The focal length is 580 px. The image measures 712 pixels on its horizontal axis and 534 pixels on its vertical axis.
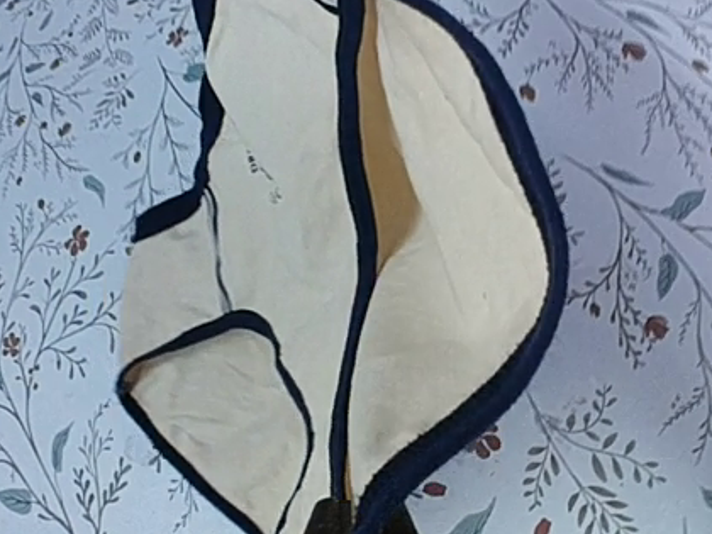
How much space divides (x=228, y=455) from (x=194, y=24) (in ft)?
0.96

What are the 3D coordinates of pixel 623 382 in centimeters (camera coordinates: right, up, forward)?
(11.6, -5.2, 23.1)

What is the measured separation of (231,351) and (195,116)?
0.511 feet

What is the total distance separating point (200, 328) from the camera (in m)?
0.28

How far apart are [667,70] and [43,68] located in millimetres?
453

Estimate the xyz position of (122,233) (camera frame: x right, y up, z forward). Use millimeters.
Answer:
(-136, 18, 318)

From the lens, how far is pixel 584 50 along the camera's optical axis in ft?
0.99

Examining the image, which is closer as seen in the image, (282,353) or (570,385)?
(570,385)

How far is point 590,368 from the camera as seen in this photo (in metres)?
0.24

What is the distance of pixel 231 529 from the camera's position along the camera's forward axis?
242mm

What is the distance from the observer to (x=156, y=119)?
34.7 centimetres

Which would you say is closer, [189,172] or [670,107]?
[670,107]

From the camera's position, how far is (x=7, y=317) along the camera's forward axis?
31.4cm

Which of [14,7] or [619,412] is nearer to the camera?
[619,412]

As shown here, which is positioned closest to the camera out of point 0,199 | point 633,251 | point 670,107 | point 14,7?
point 633,251

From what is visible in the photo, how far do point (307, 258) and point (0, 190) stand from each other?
0.839ft

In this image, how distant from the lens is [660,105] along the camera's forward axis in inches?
10.91

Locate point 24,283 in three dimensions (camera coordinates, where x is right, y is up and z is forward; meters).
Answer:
(-0.206, -0.014, 0.320)

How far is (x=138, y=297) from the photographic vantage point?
298mm

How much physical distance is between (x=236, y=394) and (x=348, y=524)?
188mm

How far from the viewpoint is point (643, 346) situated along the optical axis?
0.23 metres

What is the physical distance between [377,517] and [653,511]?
0.610 ft

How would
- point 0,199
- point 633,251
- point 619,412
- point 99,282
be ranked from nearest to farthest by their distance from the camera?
1. point 619,412
2. point 633,251
3. point 99,282
4. point 0,199
